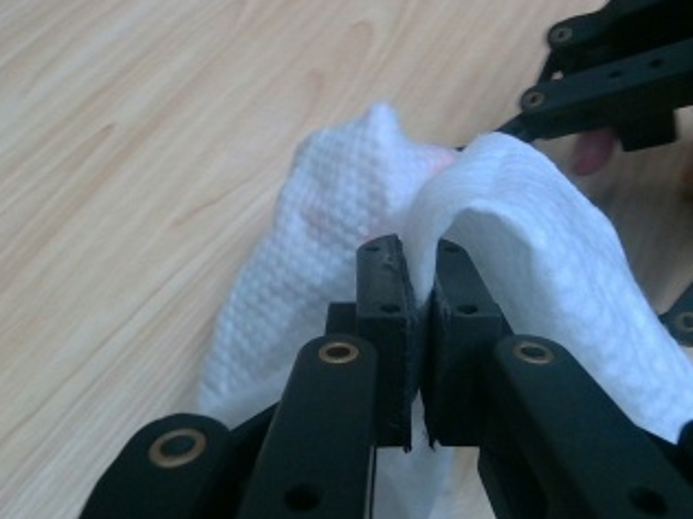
camera range gap pixel (245,201) over pixel (449,491) - 4.8 centimeters
camera range gap pixel (533,42) over pixel (654,91) - 9.8 centimeters
camera range gap pixel (335,111) over pixel (133,313) - 4.1 centimeters
pixel (84,75) camera distance - 22.7 centimeters
pixel (533,42)–pixel (245,201) distance - 16.2 centimeters
pixel (335,111) ↔ pixel (654,91) distance - 12.5 centimeters
distance from pixel (84,75) to pixel (449,491) - 23.5 centimeters
